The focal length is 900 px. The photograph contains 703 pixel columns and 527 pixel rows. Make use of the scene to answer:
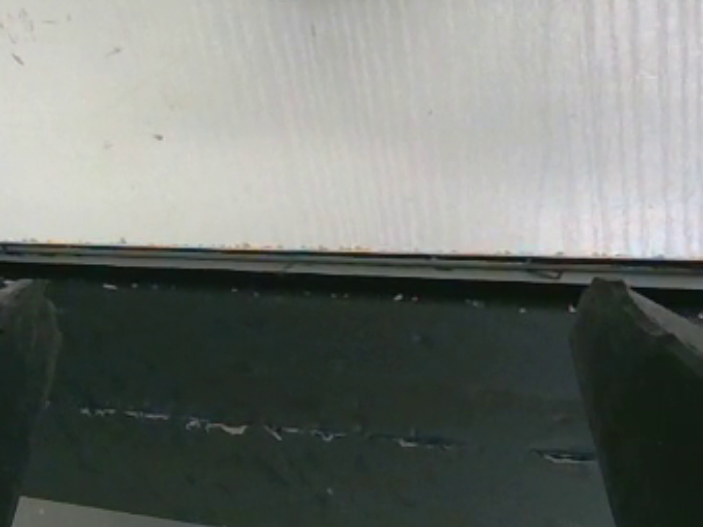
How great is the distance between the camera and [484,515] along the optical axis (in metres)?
0.337

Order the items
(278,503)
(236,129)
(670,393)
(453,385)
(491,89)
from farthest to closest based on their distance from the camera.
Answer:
1. (278,503)
2. (453,385)
3. (236,129)
4. (491,89)
5. (670,393)

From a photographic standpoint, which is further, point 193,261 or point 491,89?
point 193,261

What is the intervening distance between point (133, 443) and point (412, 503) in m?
0.116

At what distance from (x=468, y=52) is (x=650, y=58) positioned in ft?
0.144

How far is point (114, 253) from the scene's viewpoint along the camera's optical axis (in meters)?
0.311

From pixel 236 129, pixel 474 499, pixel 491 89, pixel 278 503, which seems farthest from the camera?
pixel 278 503

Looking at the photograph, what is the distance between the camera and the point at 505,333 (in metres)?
0.281

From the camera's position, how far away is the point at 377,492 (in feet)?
1.134

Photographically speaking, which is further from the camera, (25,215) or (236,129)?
(25,215)

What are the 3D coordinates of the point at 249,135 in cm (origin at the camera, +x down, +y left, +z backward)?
(-3.8, 3.0, -25.9)

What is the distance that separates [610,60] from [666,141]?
0.026 meters

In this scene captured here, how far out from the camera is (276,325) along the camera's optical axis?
30.6 cm

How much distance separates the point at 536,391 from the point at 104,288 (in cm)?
15.4

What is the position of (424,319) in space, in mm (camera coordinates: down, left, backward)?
(17, -23, -286)

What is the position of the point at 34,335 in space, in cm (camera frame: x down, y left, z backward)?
(1.1, 4.9, -13.8)

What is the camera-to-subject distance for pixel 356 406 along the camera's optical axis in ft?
1.048

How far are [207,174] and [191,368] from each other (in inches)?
3.54

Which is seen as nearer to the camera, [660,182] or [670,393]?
[670,393]

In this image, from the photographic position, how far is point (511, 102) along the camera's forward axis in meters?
0.230

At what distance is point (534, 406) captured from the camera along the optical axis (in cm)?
29.7

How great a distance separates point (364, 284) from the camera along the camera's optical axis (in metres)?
0.288

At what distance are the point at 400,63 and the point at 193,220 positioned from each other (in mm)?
92
